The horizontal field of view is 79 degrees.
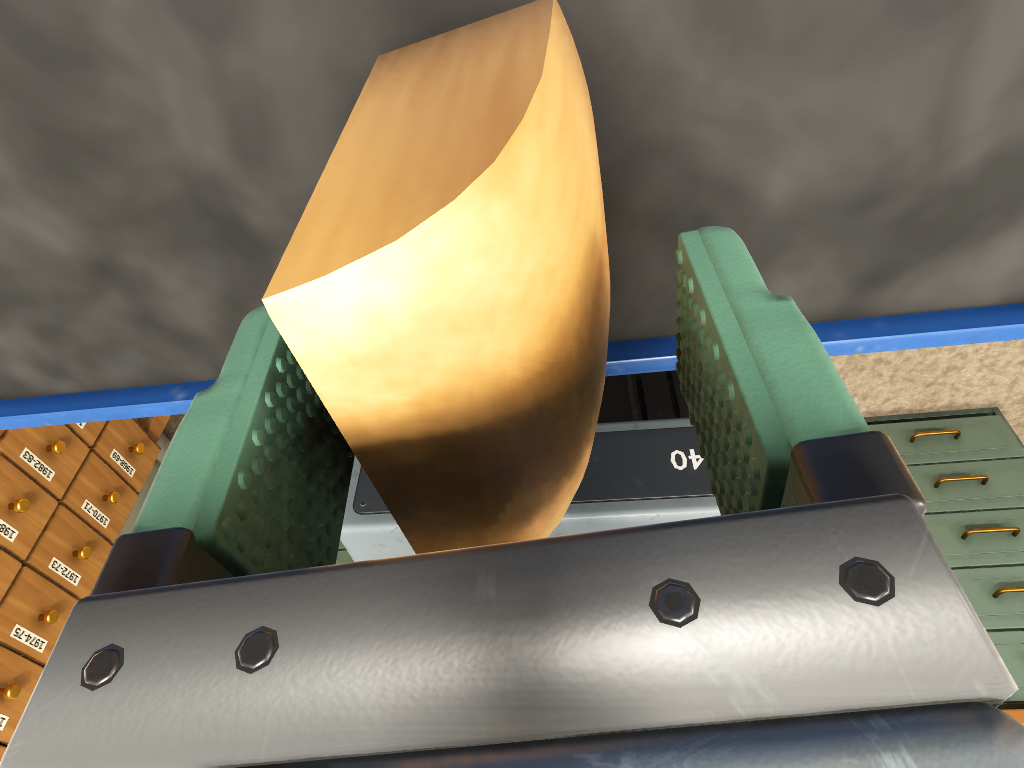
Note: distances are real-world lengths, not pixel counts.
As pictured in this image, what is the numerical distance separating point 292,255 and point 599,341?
62 millimetres

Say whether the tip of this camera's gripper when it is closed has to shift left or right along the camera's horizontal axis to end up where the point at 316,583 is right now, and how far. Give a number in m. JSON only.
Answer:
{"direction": "left", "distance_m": 0.019}

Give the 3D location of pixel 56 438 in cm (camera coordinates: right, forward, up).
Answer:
(-76.1, 104.2, -9.1)

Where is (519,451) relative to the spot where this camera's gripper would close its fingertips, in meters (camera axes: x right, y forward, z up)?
(0.004, -0.019, -0.021)

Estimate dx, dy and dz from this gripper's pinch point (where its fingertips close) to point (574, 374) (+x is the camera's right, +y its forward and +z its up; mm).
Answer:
(14, -17, -8)

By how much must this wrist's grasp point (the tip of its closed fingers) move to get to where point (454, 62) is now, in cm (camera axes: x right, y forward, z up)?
(-1.0, 0.8, 6.2)

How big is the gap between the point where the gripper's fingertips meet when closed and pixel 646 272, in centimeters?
10.6

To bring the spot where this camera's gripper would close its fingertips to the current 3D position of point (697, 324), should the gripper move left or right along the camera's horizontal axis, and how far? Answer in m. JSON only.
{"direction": "right", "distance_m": 0.035}

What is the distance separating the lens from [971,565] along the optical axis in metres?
1.416

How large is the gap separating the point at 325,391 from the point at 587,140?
0.083 m

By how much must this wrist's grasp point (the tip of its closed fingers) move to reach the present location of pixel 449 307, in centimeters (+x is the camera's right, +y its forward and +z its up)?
(-0.6, -4.1, 0.2)

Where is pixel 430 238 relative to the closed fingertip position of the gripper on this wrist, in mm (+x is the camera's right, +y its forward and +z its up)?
(-8, -45, 11)

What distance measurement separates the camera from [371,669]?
6.2 centimetres

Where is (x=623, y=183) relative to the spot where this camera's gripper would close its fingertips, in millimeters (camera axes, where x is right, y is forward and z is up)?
(38, 63, 53)

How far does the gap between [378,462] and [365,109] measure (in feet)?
0.253

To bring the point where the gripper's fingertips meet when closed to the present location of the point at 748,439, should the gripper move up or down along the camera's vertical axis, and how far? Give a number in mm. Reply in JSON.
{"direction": "down", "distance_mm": 17}

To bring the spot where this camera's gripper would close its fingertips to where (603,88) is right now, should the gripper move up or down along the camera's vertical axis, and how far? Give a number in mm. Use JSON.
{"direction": "up", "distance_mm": 73}

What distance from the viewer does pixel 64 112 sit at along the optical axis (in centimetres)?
18.0

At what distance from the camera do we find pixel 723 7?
6.24 inches

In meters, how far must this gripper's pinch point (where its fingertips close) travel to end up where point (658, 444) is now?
0.320
